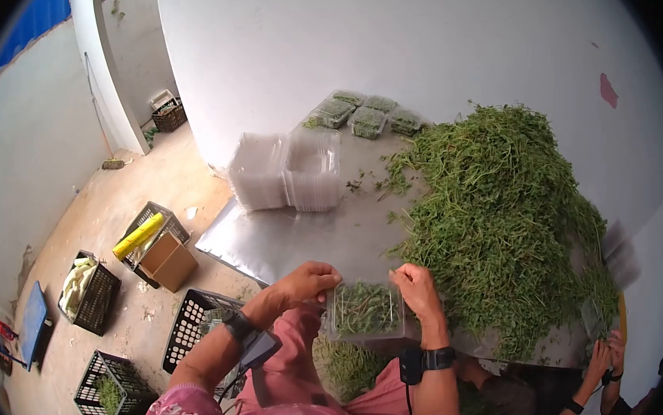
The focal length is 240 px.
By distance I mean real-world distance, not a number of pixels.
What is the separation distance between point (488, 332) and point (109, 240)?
2.518 meters

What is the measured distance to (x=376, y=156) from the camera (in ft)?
2.397

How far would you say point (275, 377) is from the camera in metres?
0.430

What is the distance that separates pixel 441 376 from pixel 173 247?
1.366m

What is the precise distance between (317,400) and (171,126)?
9.940 ft

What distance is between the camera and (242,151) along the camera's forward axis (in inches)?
20.80

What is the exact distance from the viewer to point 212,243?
509 millimetres

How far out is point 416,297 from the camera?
360mm

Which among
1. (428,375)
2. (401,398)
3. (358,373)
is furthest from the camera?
(358,373)

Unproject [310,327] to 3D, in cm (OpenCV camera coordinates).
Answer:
(-5.7, 32.8, 60.3)

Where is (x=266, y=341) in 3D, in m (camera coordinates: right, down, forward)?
(-0.096, 0.195, 0.306)

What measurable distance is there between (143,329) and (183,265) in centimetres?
55.2

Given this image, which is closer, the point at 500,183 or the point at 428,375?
the point at 428,375

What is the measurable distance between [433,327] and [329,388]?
2.938 feet

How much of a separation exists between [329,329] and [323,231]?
0.783 feet

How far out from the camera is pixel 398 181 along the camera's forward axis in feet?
2.118

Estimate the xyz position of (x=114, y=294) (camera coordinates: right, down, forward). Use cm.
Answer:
(-151.7, 57.3, 108.7)

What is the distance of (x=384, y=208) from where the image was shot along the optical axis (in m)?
0.592

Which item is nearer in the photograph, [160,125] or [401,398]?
[401,398]

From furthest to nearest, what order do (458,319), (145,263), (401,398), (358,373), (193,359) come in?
(145,263)
(358,373)
(458,319)
(401,398)
(193,359)

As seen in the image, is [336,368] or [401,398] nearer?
[401,398]

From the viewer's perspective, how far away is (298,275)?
1.226 ft

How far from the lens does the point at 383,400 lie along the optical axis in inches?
13.78
